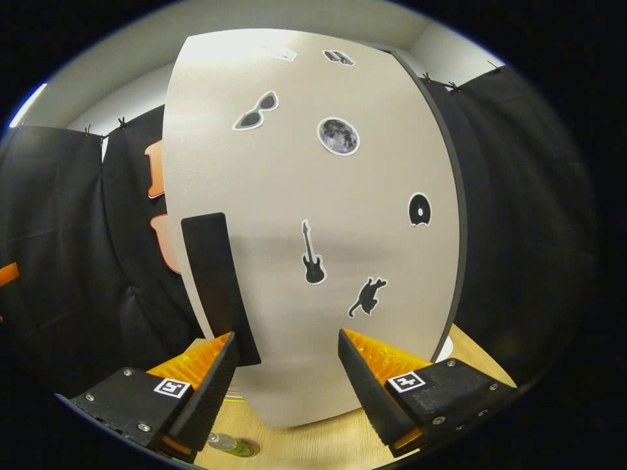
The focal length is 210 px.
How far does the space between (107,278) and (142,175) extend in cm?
59.4

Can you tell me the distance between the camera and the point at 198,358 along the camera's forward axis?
0.097 m

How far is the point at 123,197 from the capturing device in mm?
710

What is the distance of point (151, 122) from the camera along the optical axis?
2.339ft

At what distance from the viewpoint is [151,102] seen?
2.479 ft

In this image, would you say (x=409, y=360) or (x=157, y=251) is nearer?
(x=409, y=360)

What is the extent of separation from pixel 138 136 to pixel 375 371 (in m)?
1.346

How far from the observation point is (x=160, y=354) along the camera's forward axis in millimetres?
642

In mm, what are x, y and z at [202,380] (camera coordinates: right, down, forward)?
(-58, 93, 77)

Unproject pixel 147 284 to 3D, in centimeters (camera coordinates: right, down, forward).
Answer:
(-80.3, 27.7, 76.0)

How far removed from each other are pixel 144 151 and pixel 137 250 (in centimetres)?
58.3

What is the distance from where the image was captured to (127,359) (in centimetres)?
47.2

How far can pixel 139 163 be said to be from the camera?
0.721 meters

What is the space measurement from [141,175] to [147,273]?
567mm

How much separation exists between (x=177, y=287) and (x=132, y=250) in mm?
324

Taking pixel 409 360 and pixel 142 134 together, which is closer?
pixel 409 360

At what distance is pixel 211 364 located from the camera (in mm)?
97

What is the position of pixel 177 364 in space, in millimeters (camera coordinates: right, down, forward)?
(-78, 91, 83)

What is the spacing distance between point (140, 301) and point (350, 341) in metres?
1.059

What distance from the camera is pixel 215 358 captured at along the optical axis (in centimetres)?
10.7
